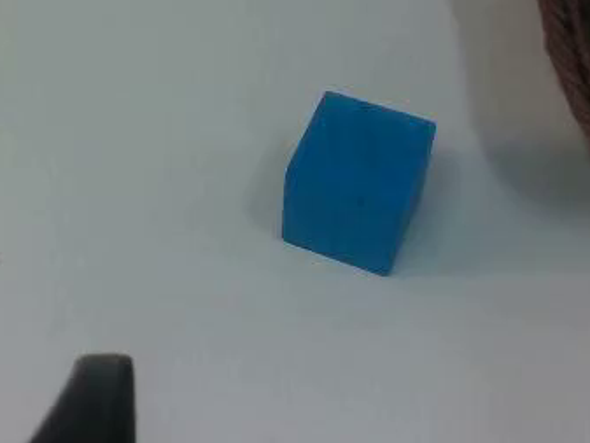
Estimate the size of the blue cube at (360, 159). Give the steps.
Real span ~ 6.7 cm
Opposite edges: (328, 257), (378, 107)
Span in pixels = sqrt((378 - 328)**2 + (257 - 107)**2) = 158 px
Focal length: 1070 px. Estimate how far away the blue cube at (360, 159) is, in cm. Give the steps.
Distance = focal length * real span / span in pixels = 1070 * 6.7 / 158 = 45.4 cm
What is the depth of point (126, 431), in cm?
10.1
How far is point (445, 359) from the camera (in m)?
0.432
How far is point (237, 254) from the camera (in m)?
0.468
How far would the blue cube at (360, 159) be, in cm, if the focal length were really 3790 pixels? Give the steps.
Distance = focal length * real span / span in pixels = 3790 * 6.7 / 158 = 160.7 cm
